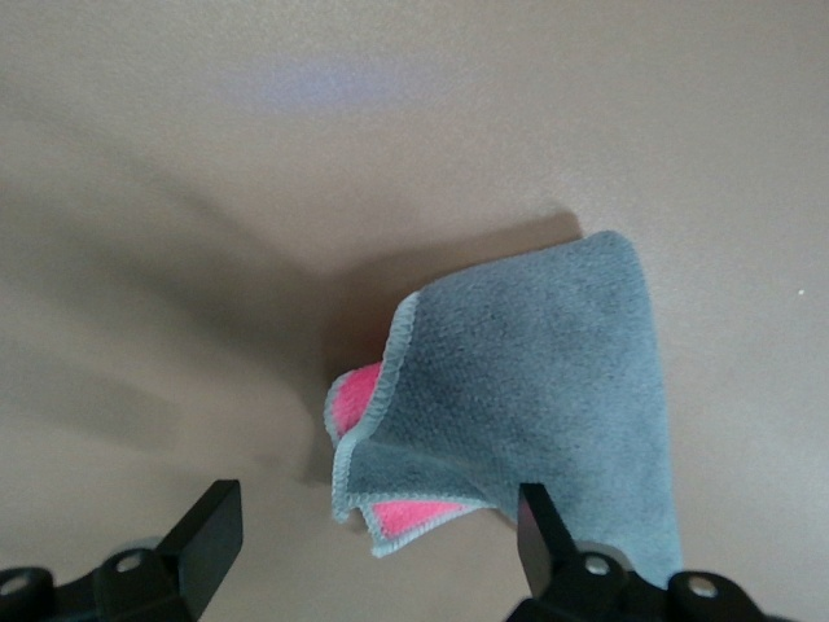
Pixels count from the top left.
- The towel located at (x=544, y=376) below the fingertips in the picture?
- No.
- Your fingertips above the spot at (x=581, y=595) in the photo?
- Yes.
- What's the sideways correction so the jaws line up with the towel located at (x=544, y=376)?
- Around 5.1 centimeters right.
